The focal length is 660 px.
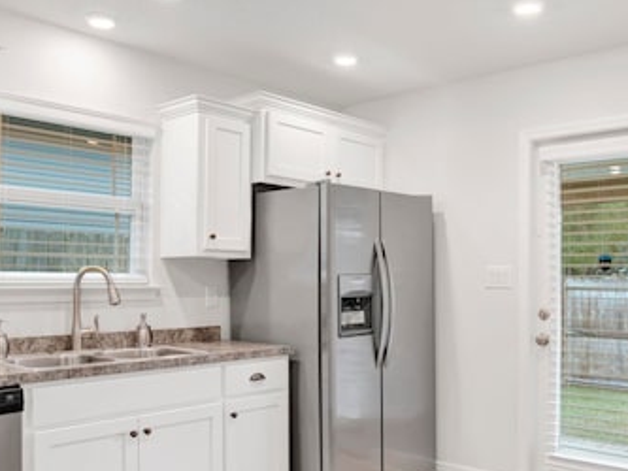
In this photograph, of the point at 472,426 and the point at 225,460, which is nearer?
the point at 225,460

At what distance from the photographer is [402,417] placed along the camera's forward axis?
152 inches

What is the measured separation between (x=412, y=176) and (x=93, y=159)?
198 cm

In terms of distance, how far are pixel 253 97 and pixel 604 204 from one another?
209 centimetres

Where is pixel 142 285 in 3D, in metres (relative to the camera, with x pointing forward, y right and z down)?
(3.73, -0.93, 0.28)

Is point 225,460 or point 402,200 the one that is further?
point 402,200

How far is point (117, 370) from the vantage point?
114 inches

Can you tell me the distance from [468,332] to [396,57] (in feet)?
5.67

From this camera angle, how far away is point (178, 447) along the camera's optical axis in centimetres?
307

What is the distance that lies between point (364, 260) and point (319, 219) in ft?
1.24

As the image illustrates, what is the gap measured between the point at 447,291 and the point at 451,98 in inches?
49.4

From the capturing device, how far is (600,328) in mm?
3553

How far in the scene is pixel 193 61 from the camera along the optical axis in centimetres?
403

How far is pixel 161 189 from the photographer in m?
3.86

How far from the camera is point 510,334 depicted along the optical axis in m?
3.85

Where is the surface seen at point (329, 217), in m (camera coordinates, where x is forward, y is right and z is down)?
(3.55, 0.09, -0.09)

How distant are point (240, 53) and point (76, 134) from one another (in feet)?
3.26

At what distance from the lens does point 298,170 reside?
403cm

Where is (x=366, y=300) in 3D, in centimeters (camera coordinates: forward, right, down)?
(374, 31, 38)

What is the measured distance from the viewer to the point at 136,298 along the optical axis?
373 cm
